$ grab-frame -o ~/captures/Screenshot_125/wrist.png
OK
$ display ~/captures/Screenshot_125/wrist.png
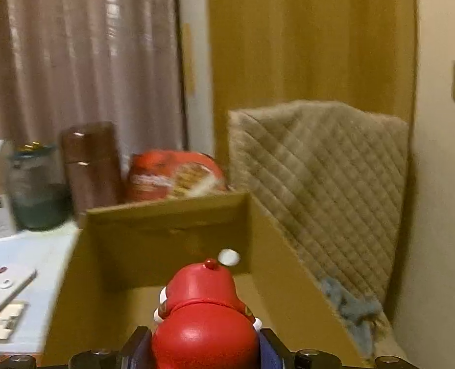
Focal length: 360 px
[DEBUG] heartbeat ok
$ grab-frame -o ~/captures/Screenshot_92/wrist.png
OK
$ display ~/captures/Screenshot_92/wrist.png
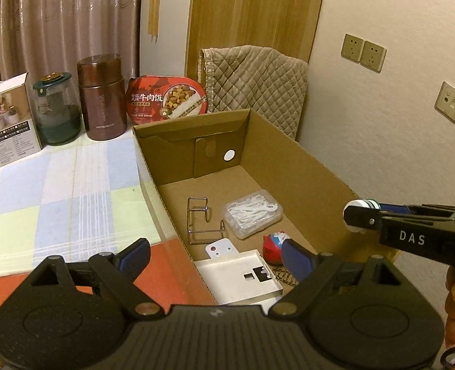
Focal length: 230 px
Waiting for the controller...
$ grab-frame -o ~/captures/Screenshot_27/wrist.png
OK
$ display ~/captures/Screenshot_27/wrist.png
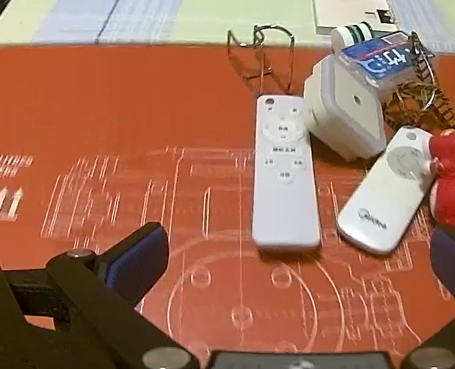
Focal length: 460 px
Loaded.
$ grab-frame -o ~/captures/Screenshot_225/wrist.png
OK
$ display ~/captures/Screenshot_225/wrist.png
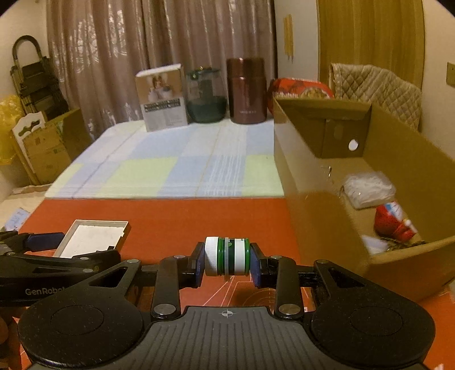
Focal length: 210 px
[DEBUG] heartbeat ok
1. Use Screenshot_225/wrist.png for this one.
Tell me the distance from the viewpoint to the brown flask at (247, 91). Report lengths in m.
0.519 meters
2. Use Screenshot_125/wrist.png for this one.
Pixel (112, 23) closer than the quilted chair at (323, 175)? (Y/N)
N
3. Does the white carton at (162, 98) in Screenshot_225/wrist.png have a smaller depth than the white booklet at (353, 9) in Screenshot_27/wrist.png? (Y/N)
N
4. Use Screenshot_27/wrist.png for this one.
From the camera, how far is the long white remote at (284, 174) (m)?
0.293 meters
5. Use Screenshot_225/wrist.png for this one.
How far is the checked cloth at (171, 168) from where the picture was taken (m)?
0.423 meters
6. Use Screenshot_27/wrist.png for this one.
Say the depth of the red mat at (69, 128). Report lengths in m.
0.348 meters
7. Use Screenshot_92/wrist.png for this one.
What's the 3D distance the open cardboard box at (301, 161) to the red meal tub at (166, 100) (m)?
0.364 meters
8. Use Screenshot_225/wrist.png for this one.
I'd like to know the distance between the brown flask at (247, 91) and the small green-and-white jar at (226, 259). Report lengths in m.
0.512 meters
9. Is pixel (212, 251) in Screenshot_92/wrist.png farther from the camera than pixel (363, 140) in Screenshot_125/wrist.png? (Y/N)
N
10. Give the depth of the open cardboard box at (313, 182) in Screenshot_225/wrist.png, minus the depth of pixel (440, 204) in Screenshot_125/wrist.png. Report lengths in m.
-0.585 meters
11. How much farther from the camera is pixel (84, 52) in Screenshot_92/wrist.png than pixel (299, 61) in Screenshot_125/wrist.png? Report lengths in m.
0.230 meters
